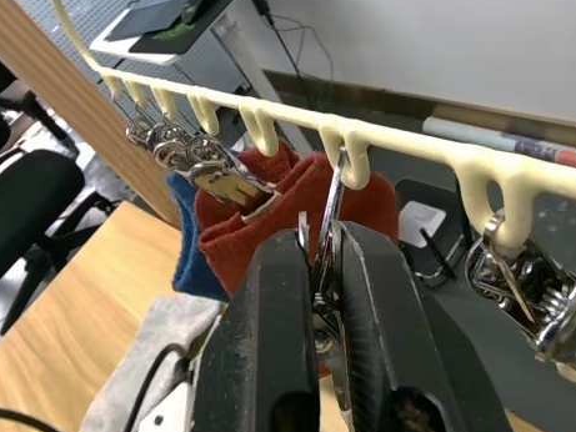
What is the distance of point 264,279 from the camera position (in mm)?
76

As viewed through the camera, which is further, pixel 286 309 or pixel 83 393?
pixel 83 393

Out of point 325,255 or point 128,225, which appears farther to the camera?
point 128,225

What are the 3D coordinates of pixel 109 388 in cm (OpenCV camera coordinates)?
(-18.5, 17.9, 50.8)

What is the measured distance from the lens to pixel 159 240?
66.0 centimetres

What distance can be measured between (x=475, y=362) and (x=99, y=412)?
51.6 cm

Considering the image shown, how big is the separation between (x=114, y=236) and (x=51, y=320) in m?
0.14

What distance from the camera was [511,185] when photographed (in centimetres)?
8.5

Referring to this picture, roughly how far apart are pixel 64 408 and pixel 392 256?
0.56m

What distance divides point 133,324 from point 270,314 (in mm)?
555

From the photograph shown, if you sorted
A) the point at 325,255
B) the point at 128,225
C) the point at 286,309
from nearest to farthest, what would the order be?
the point at 286,309 → the point at 325,255 → the point at 128,225

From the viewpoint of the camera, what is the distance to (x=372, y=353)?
0.07m

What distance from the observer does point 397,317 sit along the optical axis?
6.9 cm

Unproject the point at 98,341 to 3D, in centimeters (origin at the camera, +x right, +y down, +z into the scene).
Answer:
(-22.7, 15.0, 58.6)

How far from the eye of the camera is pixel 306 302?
0.07 m

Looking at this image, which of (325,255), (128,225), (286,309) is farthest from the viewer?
(128,225)

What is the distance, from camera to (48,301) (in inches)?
26.91

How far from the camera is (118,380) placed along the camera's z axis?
0.51 meters

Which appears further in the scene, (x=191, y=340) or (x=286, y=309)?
(x=191, y=340)

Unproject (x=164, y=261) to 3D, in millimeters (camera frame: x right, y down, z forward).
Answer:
(-158, 58, 627)

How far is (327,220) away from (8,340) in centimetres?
71.2

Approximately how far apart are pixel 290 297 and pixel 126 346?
0.54m

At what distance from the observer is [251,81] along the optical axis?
1.37m
